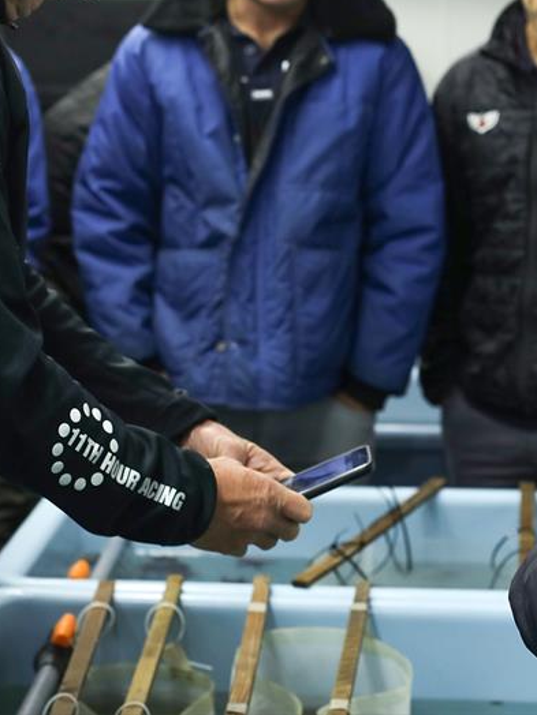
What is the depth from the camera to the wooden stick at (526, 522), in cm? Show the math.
Edge pixels: (527, 482), (527, 556)
Real size across the view ≈ 13.0 cm
Size in pixels = 556 - 482 = 74 px
Focal length ≈ 1290 px
Depth = focal length * real size / size in pixels = 1290 * 13.0 / 74 = 226.6 cm
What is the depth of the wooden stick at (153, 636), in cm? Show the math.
Edge pixels: (181, 575), (132, 714)
Real size across the view ≈ 20.5 cm
Size in pixels = sqrt((181 - 132)^2 + (714 - 575)^2) = 147 px
Depth = focal length * real size / size in pixels = 1290 * 20.5 / 147 = 179.9 cm
